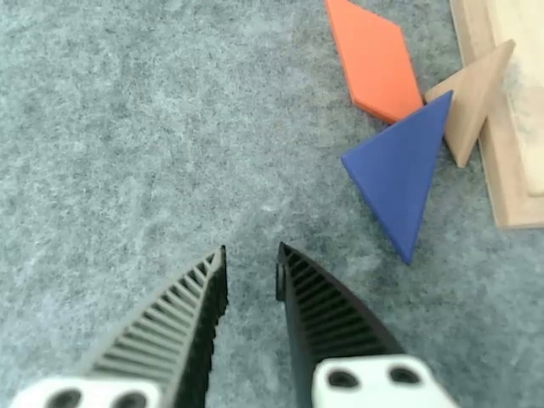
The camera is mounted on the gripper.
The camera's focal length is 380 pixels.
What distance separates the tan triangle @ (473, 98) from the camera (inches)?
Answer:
6
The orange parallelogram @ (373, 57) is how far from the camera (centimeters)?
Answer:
16
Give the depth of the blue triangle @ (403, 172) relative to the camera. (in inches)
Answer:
6
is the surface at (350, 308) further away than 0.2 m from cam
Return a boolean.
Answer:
false
